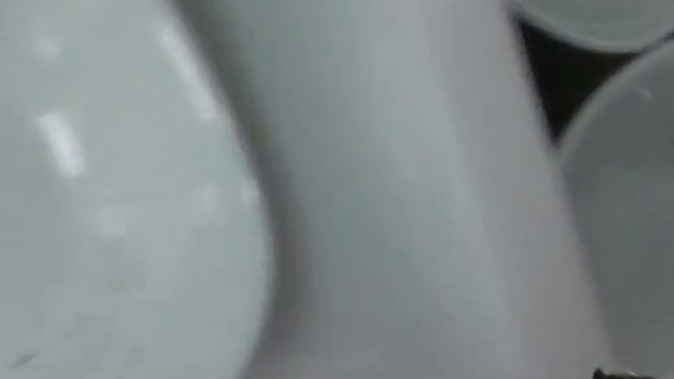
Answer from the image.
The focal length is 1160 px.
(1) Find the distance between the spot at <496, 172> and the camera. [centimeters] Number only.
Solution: 19.7
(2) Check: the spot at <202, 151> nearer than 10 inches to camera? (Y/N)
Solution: Y
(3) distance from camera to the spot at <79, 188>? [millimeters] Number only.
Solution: 210
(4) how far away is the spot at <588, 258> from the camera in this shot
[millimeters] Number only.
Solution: 384
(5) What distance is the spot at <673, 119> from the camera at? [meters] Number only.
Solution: 0.404
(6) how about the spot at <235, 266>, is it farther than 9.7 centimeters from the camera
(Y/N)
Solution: Y
